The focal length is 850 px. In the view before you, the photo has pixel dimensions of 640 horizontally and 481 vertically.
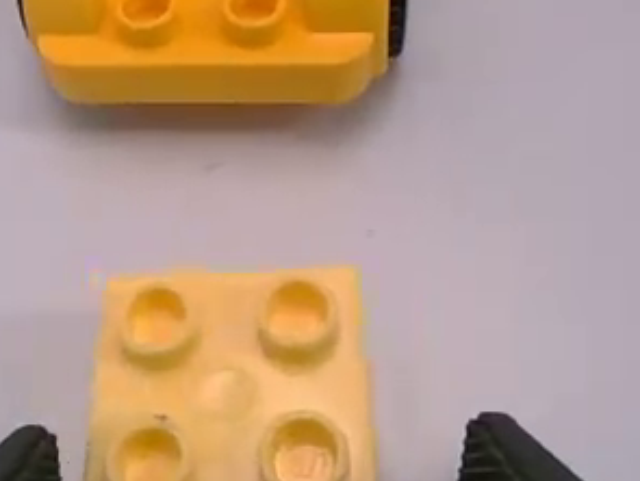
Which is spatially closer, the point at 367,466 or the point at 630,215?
the point at 367,466

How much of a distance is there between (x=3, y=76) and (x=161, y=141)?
0.03 metres

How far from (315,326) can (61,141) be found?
6.3cm

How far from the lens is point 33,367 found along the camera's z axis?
0.12 m

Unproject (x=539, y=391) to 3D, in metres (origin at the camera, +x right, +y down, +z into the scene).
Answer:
(0.029, 0.020, 0.118)

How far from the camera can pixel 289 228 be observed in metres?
0.13

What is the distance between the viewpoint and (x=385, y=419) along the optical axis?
11.6 cm

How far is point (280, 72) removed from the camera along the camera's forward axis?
123 millimetres

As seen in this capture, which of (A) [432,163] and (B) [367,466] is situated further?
(A) [432,163]

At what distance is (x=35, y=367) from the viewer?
12.0cm

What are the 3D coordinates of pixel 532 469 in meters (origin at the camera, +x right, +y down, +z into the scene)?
(0.019, 0.021, 0.081)

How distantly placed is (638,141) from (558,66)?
0.062 feet

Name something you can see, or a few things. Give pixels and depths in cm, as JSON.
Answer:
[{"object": "pale yellow block", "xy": [224, 414], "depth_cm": 9.5}]

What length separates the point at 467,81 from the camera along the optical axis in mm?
144

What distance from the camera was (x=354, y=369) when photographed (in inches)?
3.84

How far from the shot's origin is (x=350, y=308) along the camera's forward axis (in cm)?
10.1

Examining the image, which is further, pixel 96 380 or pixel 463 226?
pixel 463 226

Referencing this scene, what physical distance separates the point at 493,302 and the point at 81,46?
0.235 ft
